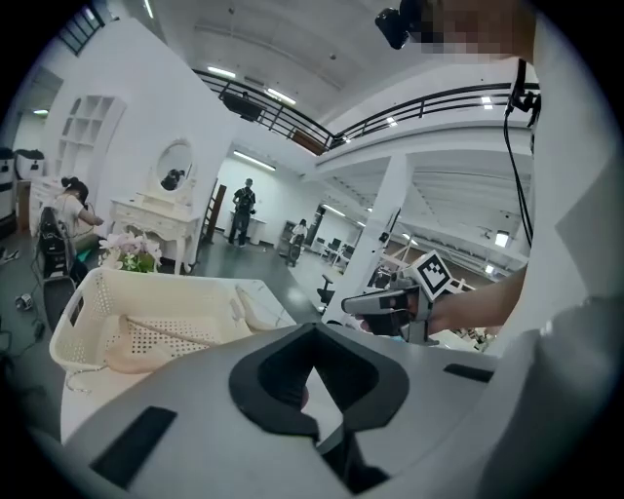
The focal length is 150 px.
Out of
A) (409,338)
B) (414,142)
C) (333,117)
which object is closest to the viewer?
(409,338)

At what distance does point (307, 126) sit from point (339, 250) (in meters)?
3.979

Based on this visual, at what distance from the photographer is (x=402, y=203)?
1510mm

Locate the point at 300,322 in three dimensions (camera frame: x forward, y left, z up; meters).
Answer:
(1.808, 0.139, -0.920)

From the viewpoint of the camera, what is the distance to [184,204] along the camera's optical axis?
4.500 ft

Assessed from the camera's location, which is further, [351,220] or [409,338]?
[351,220]

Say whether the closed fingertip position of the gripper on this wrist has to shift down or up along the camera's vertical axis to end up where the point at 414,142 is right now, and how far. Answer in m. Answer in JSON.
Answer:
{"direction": "up", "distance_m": 1.322}

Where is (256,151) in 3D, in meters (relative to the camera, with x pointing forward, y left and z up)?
(3.180, 1.377, 2.533)

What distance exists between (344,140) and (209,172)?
3.209 m

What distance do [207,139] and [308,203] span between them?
3.748 metres

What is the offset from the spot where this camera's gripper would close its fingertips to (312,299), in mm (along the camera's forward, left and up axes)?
(2398, -9, -792)

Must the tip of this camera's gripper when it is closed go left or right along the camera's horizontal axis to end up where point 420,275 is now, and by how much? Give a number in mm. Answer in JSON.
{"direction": "right", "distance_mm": 168}

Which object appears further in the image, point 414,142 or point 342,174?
point 342,174

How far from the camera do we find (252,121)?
2720mm

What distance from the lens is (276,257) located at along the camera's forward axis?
151.62 inches

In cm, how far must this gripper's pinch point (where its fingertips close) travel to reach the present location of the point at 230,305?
31.7

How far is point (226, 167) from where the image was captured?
11.077 ft

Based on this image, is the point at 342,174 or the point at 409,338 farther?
the point at 342,174

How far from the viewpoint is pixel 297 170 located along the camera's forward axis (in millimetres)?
3627

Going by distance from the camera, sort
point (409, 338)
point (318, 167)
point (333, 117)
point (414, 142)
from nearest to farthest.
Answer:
point (409, 338), point (414, 142), point (318, 167), point (333, 117)

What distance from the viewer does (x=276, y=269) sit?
3.141 m

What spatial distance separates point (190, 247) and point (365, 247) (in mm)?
2163

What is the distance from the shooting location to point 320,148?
3.386 meters

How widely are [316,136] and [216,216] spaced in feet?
10.799

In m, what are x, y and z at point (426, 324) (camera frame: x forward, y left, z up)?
(0.199, -0.196, -0.124)

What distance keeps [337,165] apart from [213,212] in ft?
9.186

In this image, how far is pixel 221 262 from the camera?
2373mm
